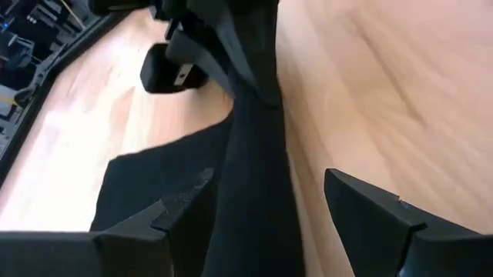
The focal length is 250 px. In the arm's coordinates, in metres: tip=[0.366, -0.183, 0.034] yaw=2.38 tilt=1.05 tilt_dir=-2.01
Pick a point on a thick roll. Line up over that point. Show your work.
Thick roll: at (254, 177)
Spot straight below the gripper: (307, 218)
Error right in the picture ~ -0.022 m
Error up in the picture ~ 0.022 m
Picture right, in the arm's axes = (cos(yaw), sin(yaw)) = (cos(2.38), sin(2.38)) = (-0.724, 0.690)
Picture up, in the arm's axes = (-sin(yaw), cos(yaw)) = (-0.690, -0.724)
Move = error right * picture right + error up * picture up = -0.022 * (-0.724, 0.690) + 0.022 * (-0.690, -0.724) = (0.001, -0.031) m
Goal = tip + move = (0.366, -0.183) + (0.001, -0.031) = (0.367, -0.214) m
Length of the move = sqrt(0.001**2 + (-0.031)**2) = 0.031 m
Already lined up (within 0.02 m)? 0.031 >= 0.02, so no
